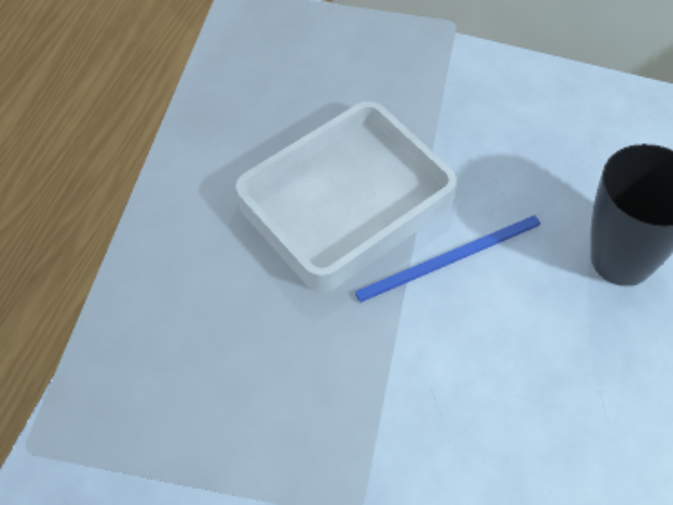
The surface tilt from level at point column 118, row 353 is 0°.
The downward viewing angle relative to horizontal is 58°.
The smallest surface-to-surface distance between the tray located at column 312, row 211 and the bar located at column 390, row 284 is 0.017 m.
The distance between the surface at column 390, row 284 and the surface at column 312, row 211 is 0.117 m.
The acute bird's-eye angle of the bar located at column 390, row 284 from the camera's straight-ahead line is 66°.
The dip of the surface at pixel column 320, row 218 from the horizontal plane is 0°.
